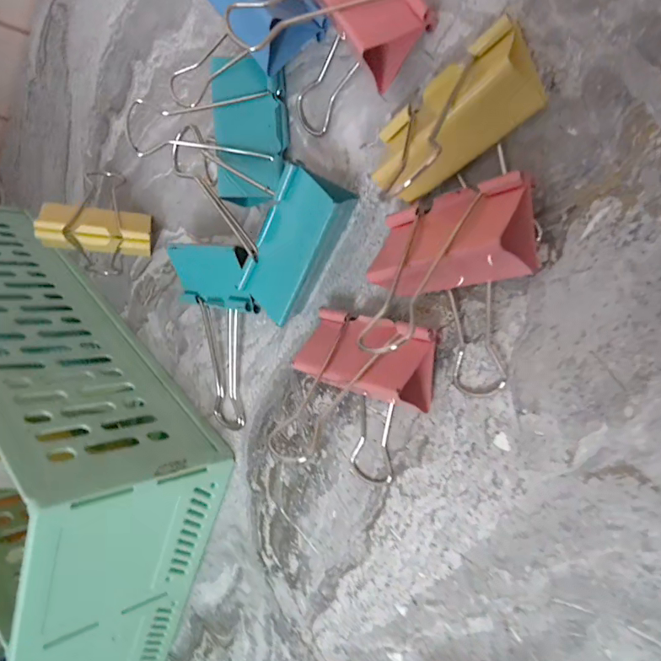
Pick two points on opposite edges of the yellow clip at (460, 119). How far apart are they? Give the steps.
Actual size ≈ 2.7 cm
Edge pixels: (428, 83), (488, 149)
Apparent size = √((488 − 428)² + (149 − 83)²) = 89 px
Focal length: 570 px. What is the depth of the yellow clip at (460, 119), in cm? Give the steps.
Depth = focal length × actual size ÷ apparent size = 570 × 2.7 ÷ 89 = 17.3 cm
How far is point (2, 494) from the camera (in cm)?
30.3
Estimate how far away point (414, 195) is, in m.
0.187
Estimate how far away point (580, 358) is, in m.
0.163
